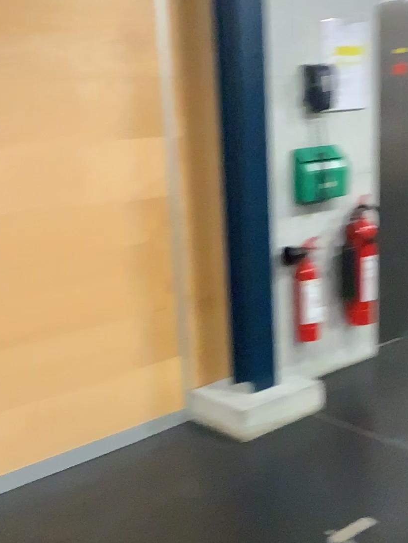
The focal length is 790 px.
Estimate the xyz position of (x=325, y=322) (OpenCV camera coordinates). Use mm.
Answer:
(640, 270, 4141)

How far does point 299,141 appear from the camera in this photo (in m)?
3.84

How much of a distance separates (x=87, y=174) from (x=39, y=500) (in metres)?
1.30

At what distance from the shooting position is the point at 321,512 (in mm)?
2804

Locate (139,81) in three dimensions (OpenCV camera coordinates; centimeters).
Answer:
(-27, -79, 337)

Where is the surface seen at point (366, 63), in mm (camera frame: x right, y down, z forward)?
(840, -1080, 4107)

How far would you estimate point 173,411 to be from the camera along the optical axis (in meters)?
3.68

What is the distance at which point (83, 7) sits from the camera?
10.2 feet

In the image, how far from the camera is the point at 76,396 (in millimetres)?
3334

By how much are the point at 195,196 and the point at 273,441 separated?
112 cm

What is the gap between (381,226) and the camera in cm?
419

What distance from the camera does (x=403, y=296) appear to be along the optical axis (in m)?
4.43

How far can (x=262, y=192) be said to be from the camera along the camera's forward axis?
3665 mm

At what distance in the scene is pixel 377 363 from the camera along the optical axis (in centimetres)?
421

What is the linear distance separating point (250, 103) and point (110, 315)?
1.13 meters
